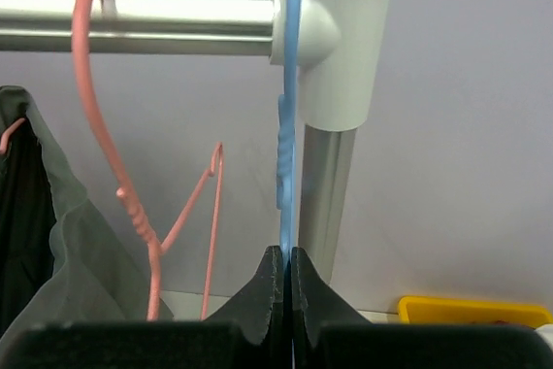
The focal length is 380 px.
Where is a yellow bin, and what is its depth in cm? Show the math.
Position in the image: (416, 310)
Edges: (399, 309), (551, 314)
Size in the image = √((551 − 399)² + (314 − 309)²) = 152 px
True size ≈ 24.8 cm
Depth = focal length × true size / size in the image = 380 × 24.8 / 152 = 62.0 cm
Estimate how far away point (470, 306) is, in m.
0.601
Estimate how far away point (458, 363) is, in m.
0.032
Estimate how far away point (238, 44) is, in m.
0.110
